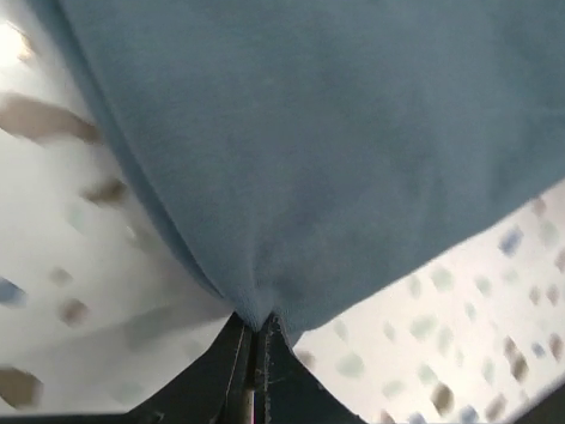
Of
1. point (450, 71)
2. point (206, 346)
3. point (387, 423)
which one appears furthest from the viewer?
point (450, 71)

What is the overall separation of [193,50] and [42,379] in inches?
4.52

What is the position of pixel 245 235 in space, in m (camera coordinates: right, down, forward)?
(-0.012, 0.008, 0.157)

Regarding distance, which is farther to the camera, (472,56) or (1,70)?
(472,56)

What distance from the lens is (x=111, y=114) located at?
0.463 ft

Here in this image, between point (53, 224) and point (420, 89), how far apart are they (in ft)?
0.47

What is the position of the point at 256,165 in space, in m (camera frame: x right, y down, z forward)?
(-0.009, -0.015, 0.161)

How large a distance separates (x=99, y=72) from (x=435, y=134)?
12.9cm

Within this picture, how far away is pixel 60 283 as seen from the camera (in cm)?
14.5

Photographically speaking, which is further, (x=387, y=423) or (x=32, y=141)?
(x=32, y=141)

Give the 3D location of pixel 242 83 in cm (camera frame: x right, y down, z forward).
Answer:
(-1.3, -4.2, 15.7)

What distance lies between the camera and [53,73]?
0.14 meters

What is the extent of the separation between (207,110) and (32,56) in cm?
5.1

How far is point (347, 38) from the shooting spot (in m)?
0.17

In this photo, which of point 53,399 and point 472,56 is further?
point 472,56

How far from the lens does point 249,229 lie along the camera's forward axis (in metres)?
0.16

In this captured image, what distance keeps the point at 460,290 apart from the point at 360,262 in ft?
0.31

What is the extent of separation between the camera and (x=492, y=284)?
10.29 inches

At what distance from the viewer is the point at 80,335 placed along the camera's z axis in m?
0.15

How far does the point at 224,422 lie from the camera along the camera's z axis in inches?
2.61

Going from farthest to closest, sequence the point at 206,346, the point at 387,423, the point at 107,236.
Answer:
the point at 206,346
the point at 107,236
the point at 387,423

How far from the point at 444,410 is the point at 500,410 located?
5.7 centimetres

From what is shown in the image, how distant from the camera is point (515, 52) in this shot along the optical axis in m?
0.21
